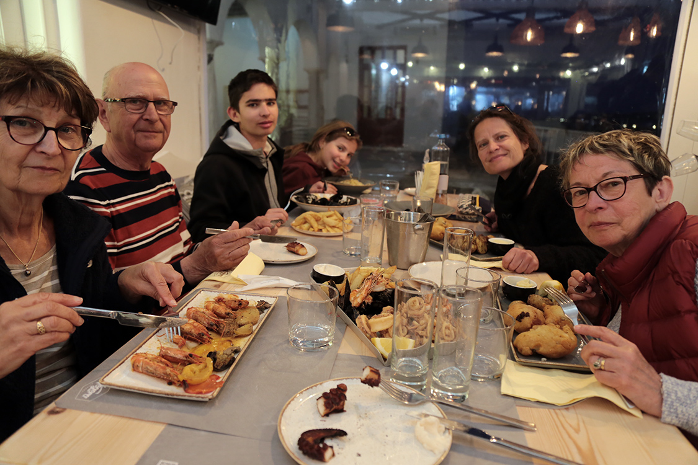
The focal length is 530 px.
1. In terms of distance to the camera, which is greater: the fork at pixel [468, 408] or the plate with seafood shells at pixel [194, 347]?
the plate with seafood shells
2. Relative to the camera, is the surface at [48, 384] farther off than the yellow paper napkin at pixel [558, 387]?
yes
3. From where this photo was taken, how far away is the tall water glass at pixel [455, 341]?
63.8 cm
4. Which one is closer to the lens, the surface at [626, 150] or the table knife at pixel [133, 318], in this image?
the table knife at pixel [133, 318]
5. Is the surface at [68, 273] more remote from the camera than the surface at [615, 393]?
yes
